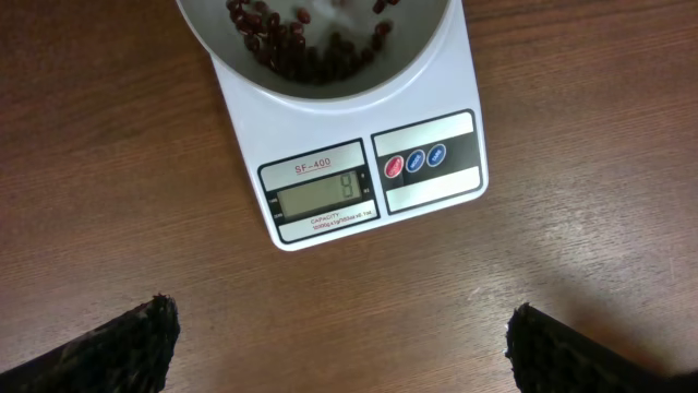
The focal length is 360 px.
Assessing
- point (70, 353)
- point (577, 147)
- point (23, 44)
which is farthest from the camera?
point (577, 147)

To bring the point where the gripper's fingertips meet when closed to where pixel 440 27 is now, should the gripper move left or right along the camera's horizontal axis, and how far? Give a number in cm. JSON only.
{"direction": "right", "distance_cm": 4.0}

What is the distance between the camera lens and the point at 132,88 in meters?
0.22

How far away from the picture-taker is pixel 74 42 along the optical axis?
0.22 m

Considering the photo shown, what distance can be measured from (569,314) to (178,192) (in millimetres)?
315

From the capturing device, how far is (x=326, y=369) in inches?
10.72

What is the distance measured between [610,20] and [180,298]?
1.188 ft

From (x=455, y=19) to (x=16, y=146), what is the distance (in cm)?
28.6

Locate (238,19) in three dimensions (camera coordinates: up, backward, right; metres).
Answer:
(0.091, -0.179, -0.057)

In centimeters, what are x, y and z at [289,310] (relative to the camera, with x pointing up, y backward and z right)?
(-8.3, -26.0, -4.4)

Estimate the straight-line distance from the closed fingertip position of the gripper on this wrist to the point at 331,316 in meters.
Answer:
0.18

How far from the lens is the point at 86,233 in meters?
0.24

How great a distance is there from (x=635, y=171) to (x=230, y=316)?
32.4 cm

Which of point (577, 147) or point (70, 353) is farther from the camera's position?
point (577, 147)

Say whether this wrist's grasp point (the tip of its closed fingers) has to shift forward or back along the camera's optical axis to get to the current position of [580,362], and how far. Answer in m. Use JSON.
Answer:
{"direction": "back", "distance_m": 0.024}

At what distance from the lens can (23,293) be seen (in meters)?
0.24

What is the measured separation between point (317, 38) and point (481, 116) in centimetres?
11.4

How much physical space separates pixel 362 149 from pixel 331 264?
89 mm

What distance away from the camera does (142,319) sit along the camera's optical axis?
0.08 meters

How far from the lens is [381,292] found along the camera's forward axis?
0.870 ft

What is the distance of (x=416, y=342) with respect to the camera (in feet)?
0.91

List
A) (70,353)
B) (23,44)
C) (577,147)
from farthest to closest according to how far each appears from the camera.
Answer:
(577,147), (23,44), (70,353)

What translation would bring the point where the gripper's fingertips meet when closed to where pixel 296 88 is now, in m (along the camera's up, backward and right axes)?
(0.087, -0.079, -0.025)

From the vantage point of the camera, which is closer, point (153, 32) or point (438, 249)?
point (153, 32)

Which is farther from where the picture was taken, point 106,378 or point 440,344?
point 440,344

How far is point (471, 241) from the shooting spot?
0.27 m

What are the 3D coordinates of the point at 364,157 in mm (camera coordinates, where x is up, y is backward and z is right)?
(25, -225, 10)
